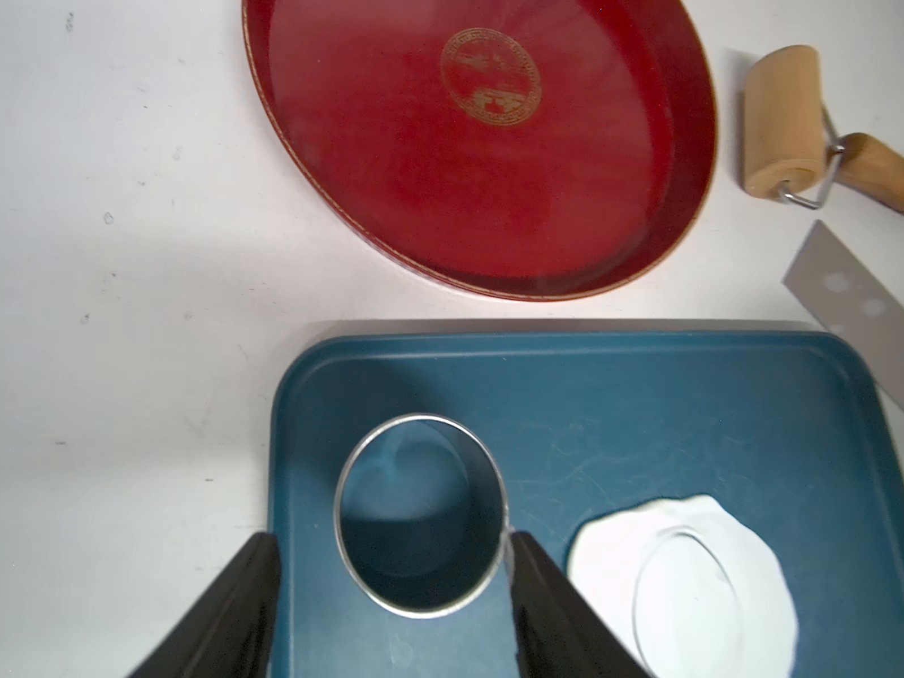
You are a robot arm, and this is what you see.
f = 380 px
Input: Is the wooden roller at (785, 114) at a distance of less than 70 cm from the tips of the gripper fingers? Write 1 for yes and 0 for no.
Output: 1
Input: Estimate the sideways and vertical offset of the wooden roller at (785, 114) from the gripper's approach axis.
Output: Move the gripper 27 cm to the right and 9 cm up.
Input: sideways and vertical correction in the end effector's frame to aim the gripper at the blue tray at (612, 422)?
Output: The alignment correction needed for the blue tray at (612, 422) in the end effector's frame is 12 cm to the right and 5 cm down.
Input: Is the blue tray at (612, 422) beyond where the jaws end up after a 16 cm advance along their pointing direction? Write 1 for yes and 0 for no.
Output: 0
